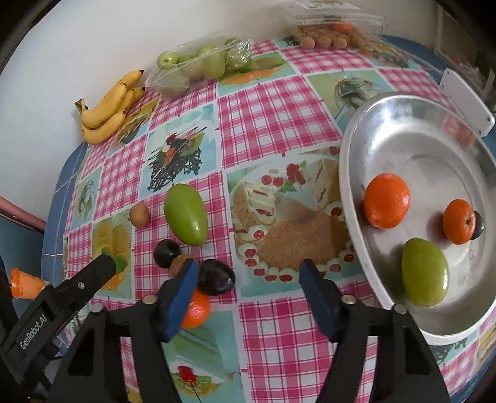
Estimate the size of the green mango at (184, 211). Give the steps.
Actual size ~ 5.3 cm
Edges: (178, 183), (192, 245)
Size in pixels = sqrt((192 - 178)**2 + (245 - 183)**2) = 64 px
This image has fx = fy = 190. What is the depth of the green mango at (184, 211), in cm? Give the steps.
Distance from the camera = focal length * actual size / size in pixels = 190 * 5.3 / 64 = 15.7 cm
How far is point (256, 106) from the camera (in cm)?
19.8
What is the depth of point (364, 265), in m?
0.092
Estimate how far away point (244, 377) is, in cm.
11.2
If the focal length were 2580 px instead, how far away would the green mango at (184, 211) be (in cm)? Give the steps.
Distance from the camera = focal length * actual size / size in pixels = 2580 * 5.3 / 64 = 213.7 cm
